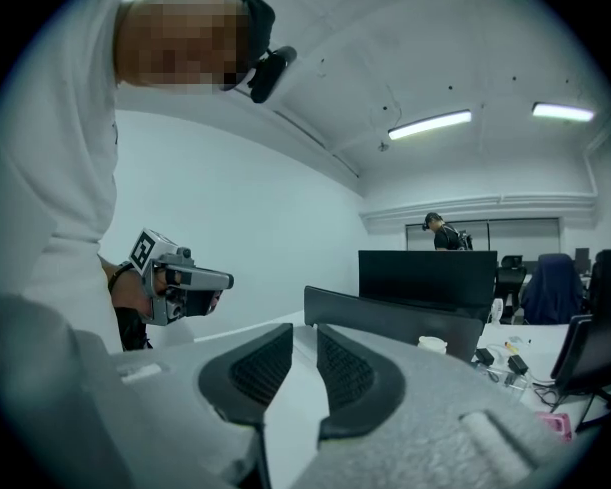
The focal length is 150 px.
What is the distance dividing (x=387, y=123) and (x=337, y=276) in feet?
9.057

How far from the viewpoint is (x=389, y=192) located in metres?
3.156

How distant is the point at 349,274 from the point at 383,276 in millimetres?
2245

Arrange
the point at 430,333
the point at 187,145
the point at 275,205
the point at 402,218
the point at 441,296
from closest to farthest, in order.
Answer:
the point at 430,333 < the point at 441,296 < the point at 187,145 < the point at 275,205 < the point at 402,218

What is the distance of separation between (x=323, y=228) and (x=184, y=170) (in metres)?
1.948

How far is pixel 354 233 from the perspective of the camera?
3.049 m

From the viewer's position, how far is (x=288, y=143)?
230.2cm

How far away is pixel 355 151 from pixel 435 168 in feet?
5.916

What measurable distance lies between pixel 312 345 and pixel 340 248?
2.185 meters

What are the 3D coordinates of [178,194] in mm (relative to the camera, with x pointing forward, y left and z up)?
(1087, 1132, 454)

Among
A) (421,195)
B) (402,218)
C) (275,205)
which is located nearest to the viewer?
(275,205)

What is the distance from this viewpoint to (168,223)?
1029 mm

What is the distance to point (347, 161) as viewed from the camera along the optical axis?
330.8 cm

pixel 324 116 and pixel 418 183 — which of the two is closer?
pixel 324 116

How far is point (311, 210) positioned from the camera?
222.1 centimetres

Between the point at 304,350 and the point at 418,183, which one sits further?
the point at 418,183

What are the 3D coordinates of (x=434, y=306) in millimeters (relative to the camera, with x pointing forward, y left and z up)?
(512, -566, -269)

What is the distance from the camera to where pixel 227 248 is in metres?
1.387

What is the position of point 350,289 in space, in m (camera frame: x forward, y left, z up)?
(2.840, -0.889, -0.887)

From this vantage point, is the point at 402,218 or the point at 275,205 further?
the point at 402,218

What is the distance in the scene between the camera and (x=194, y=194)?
118.8 centimetres

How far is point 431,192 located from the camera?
2.539 metres

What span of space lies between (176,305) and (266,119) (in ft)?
9.286
